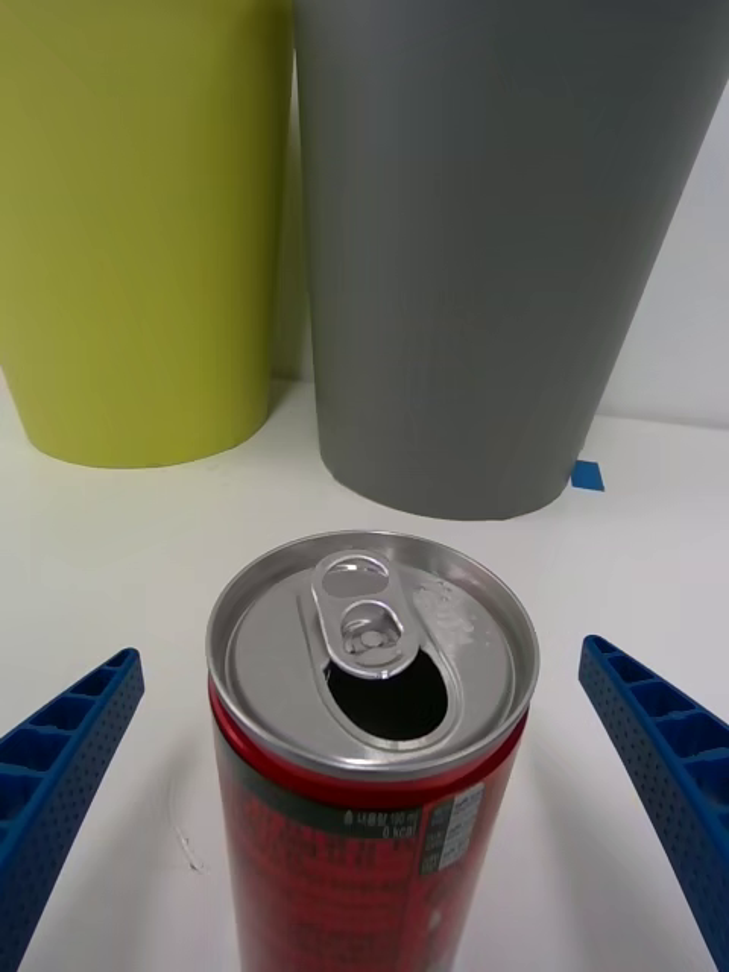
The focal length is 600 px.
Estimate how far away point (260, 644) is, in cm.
9.4
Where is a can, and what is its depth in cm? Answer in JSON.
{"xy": [368, 737], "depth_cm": 8.1}
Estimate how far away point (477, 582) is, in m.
0.110
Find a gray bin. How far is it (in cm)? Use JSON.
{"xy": [479, 231], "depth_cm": 23.5}
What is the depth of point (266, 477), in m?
0.345
